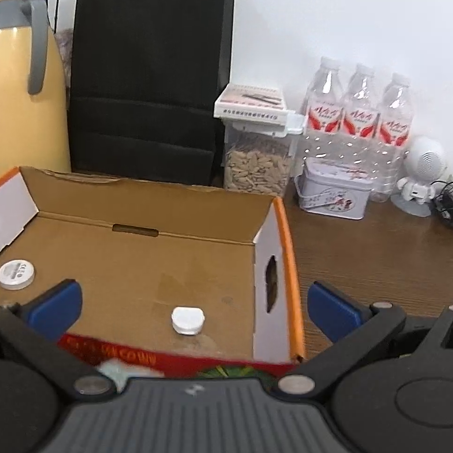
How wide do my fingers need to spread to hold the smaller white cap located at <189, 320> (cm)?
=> I'd put it at 2.9 centimeters.
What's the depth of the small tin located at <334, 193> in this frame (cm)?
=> Depth: 48.8 centimeters.
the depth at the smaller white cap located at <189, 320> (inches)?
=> Approximately 11.5 inches.
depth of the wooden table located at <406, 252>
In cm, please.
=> I'd estimate 42.6 centimeters.
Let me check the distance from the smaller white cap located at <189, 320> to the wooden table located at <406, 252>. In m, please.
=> The distance is about 0.335 meters.
